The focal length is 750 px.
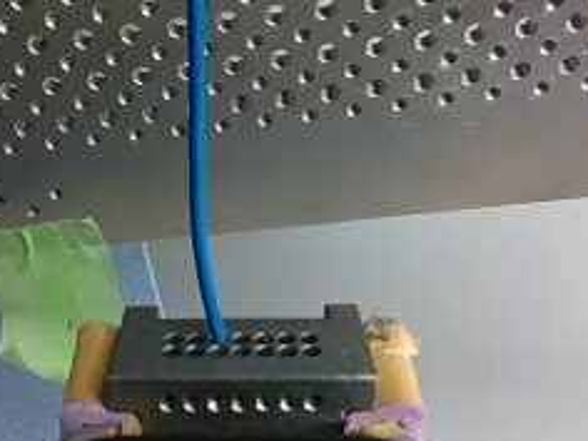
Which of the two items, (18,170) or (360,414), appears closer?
(360,414)

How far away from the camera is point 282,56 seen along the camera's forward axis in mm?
324

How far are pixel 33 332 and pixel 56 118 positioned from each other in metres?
0.135

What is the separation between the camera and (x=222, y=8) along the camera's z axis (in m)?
0.303

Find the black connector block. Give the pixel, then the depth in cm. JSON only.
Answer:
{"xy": [232, 377], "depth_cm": 10.8}

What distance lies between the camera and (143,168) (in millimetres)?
355

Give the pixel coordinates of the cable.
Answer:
(198, 108)

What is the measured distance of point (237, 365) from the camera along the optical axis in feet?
0.363

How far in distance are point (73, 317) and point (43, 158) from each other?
10.2 cm

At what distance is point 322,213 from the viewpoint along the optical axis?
0.379m

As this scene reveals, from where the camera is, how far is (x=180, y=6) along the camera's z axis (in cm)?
30.1

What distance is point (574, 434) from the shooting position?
1.871 feet

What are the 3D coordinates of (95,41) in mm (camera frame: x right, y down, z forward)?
(-82, -75, 309)

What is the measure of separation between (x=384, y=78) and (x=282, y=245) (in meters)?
0.118

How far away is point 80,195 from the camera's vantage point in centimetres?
36.4

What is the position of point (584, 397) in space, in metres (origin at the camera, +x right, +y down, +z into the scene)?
(0.198, 0.122, 0.532)

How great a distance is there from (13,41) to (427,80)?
0.578 feet

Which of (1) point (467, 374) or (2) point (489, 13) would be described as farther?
(1) point (467, 374)

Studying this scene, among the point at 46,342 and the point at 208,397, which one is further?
the point at 46,342
